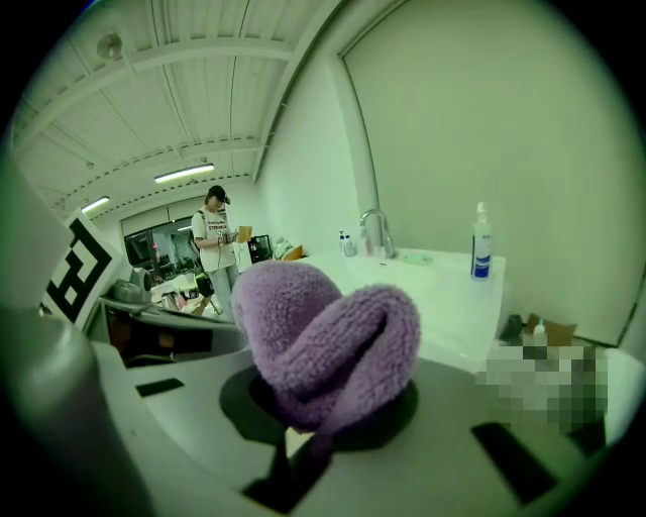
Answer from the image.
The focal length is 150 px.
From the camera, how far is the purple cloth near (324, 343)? ~5.4 centimetres.
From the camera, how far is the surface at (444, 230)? ~67.9 centimetres.
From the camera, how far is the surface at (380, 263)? ~75.0 centimetres.
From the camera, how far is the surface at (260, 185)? ~355.5 centimetres.
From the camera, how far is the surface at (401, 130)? ~68.9 centimetres.
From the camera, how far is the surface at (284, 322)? ~6.3 centimetres.
